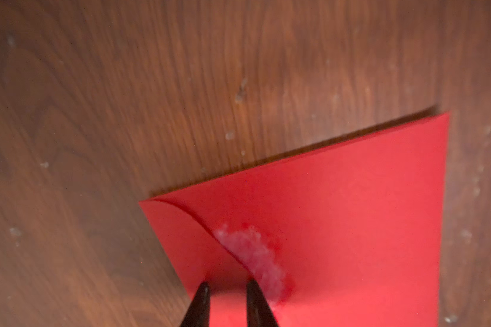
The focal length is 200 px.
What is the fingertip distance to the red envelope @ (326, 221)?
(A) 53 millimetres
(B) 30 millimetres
A
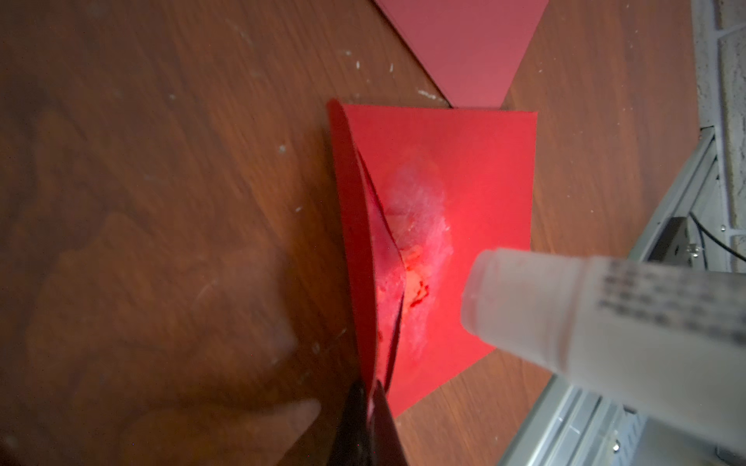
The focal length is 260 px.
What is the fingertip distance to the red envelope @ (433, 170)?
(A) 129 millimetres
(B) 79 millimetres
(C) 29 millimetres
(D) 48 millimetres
B
